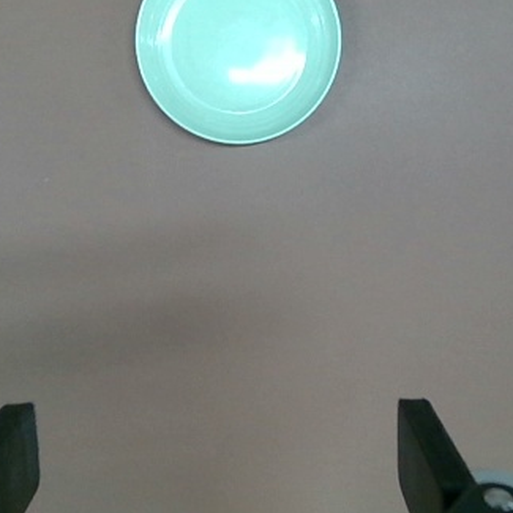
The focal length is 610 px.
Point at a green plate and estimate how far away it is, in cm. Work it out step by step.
Pixel: (239, 32)
Opposite edges: (136, 41), (340, 41)
Size in pixels = 340 − 136 = 204 px
Real size ≈ 19.8 cm
Depth = focal length × real size / size in pixels = 610 × 19.8 / 204 = 59.2 cm
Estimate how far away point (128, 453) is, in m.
0.641
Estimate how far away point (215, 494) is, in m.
0.645
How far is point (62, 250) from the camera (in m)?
0.627
